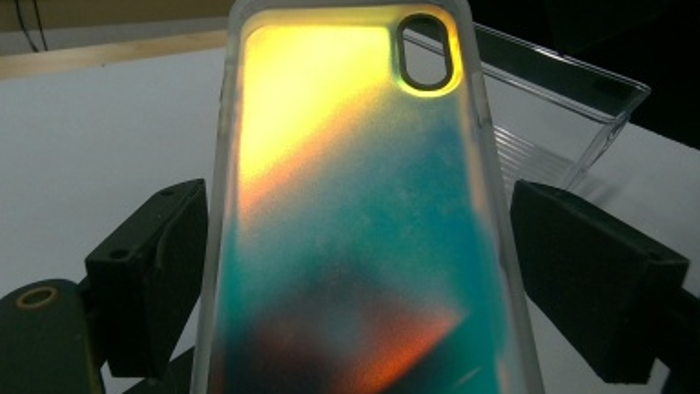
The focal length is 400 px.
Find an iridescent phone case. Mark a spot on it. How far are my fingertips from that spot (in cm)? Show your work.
Where the fingertips would meet: at (352, 206), depth ≈ 11.2 cm
Iridescent phone case: at (363, 318), depth ≈ 7.9 cm
Ahead = object depth − fingertip depth = 7.9 − 11.2 = -3.3 cm
Right of the fingertips ≈ -0.1 cm
Down from the fingertips ≈ 2.2 cm
Distance = √(ahead² + right² + down²) = √((-3.3)² + (-0.1)² + 2.2²) = 4.0 cm
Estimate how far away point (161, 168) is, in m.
0.248
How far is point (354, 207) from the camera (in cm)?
8.8
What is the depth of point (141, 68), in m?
0.351
